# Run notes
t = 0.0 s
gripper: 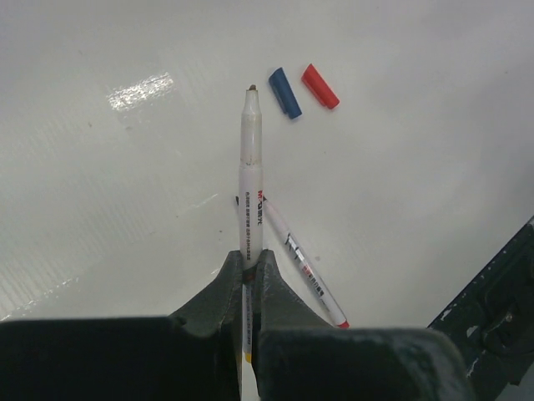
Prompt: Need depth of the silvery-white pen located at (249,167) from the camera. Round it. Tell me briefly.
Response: Around 13 cm.

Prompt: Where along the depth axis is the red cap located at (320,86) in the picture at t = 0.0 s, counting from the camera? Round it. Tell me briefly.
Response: Estimated at 28 cm.

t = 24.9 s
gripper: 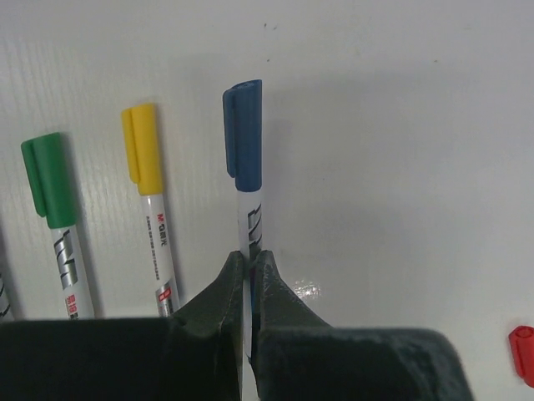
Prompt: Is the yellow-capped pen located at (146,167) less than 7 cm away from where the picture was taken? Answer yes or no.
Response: No.

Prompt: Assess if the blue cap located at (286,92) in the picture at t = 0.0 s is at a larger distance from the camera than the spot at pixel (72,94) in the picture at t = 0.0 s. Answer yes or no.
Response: Yes.

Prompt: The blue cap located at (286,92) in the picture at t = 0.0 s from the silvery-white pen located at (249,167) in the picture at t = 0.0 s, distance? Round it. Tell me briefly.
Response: About 16 cm apart.

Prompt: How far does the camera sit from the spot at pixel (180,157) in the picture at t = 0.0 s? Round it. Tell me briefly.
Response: Maybe 24 cm.

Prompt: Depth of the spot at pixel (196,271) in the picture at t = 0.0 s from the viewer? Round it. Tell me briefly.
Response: Approximately 24 cm.

